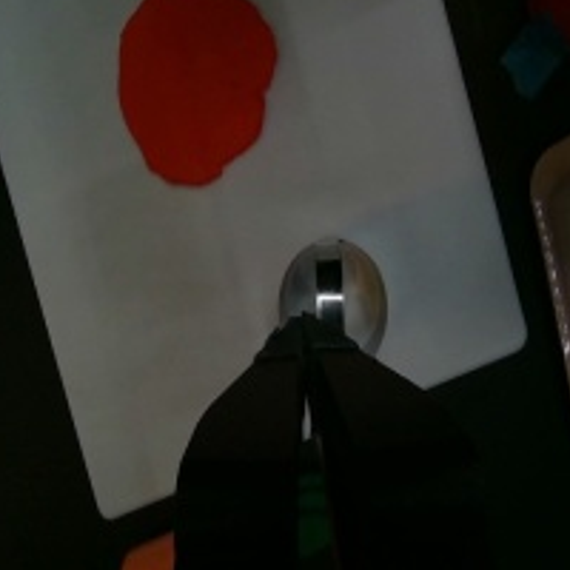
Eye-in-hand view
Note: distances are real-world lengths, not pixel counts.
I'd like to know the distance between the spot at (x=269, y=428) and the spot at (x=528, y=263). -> Approximately 8.4 in.
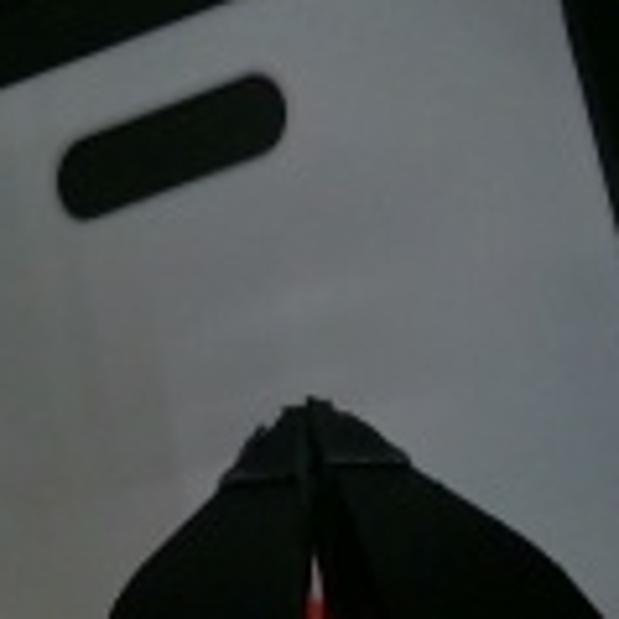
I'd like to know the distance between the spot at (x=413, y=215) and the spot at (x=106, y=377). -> Approximately 4.4 in.
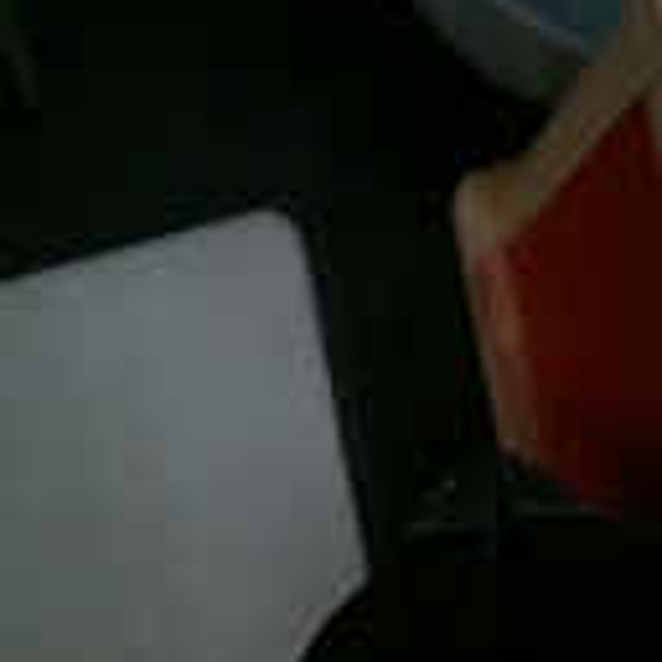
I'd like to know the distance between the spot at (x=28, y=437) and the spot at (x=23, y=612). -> Approximately 1.2 in.
